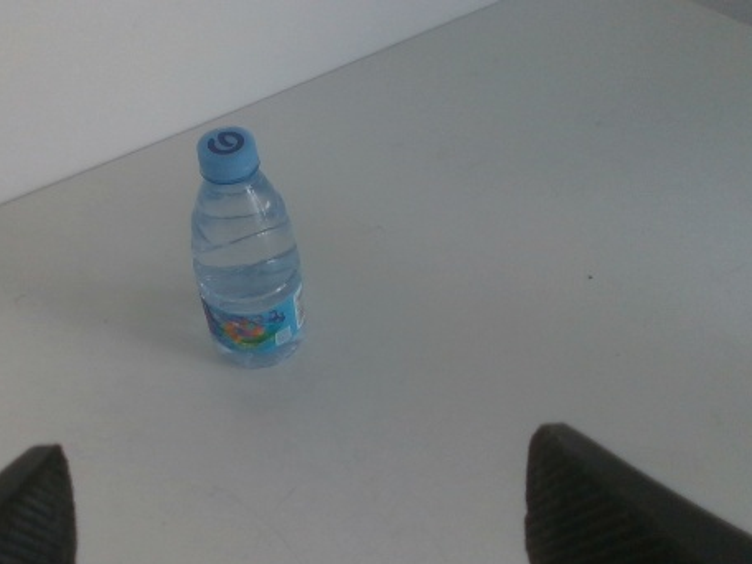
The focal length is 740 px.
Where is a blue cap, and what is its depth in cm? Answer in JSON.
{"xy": [226, 149], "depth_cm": 38.5}
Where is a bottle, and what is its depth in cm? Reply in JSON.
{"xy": [244, 249], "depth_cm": 41.7}
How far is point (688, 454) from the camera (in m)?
0.417
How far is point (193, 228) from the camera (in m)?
0.416
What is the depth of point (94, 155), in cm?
65.4
